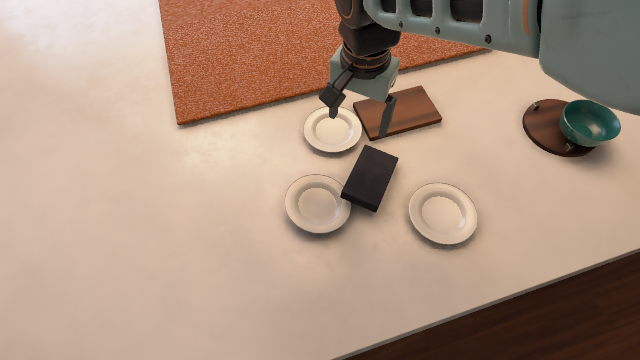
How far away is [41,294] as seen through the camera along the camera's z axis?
22.92 inches

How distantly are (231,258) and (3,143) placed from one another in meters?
0.558

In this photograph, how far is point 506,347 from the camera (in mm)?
1220

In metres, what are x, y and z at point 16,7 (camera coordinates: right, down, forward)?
(-0.822, -0.467, 0.975)

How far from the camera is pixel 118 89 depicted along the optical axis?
2.668 feet

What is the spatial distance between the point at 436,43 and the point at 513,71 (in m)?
0.185

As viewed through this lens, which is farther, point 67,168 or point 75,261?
point 67,168

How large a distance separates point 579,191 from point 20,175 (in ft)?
3.481

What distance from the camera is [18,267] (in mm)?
606

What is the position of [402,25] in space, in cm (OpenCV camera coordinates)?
(7.3, -13.7, 32.0)

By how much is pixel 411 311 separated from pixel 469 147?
0.348 meters

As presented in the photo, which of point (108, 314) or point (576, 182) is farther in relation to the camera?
point (576, 182)

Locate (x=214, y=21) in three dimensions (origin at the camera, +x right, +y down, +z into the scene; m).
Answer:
(-0.267, -0.401, 0.910)

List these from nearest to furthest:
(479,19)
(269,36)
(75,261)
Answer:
(479,19) → (75,261) → (269,36)

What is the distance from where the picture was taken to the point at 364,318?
0.556 m

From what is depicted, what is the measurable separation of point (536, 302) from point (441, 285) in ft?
3.148

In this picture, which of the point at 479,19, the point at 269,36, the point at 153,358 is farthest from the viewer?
the point at 269,36

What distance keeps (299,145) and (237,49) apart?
313mm

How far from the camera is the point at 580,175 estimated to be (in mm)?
681

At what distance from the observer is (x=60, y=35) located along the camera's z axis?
912 mm

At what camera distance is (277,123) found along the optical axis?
756 mm

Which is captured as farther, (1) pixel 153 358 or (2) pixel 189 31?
(2) pixel 189 31

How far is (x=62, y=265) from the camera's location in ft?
1.989
